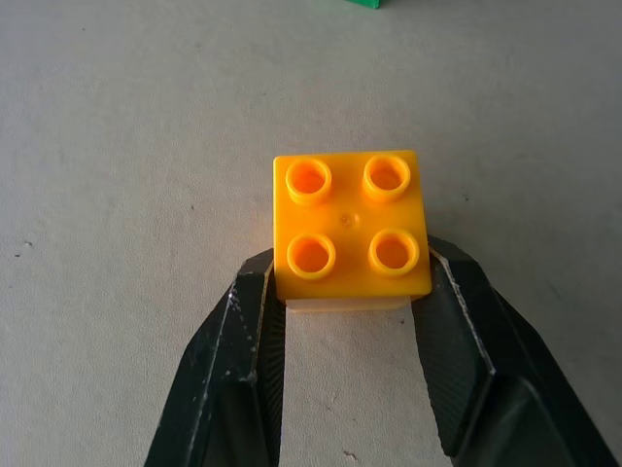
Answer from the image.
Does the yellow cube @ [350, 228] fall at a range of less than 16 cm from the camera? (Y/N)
Y
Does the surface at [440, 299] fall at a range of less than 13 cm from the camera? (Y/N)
Y
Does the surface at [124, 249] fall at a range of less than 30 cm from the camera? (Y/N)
Y
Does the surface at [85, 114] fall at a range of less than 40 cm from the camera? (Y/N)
Y
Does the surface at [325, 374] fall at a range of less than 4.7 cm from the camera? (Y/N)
N
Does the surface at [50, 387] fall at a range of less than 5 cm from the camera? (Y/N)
N
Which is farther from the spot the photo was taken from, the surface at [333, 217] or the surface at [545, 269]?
Farther: the surface at [545, 269]
